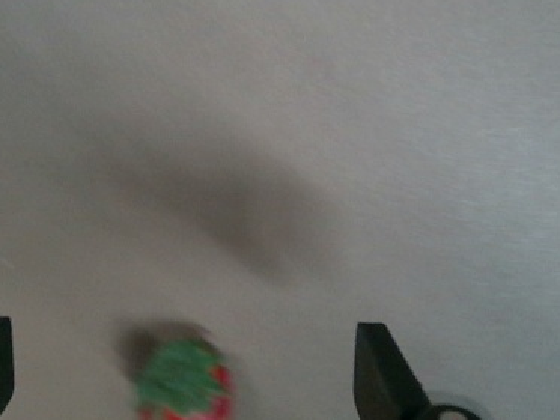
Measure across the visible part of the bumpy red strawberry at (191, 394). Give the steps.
True span ~ 3.1 cm
Edge pixels: (137, 394), (231, 394)
Span in pixels = 231 - 137 = 94 px
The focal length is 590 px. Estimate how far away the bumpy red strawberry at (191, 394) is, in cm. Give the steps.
Depth = focal length * true span / span in pixels = 590 * 3.1 / 94 = 19.5 cm
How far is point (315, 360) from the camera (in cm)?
19.8
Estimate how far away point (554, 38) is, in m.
0.17
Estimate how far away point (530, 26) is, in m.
0.17
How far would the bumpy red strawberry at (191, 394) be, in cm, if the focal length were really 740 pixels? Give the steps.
Depth = focal length * true span / span in pixels = 740 * 3.1 / 94 = 24.4 cm
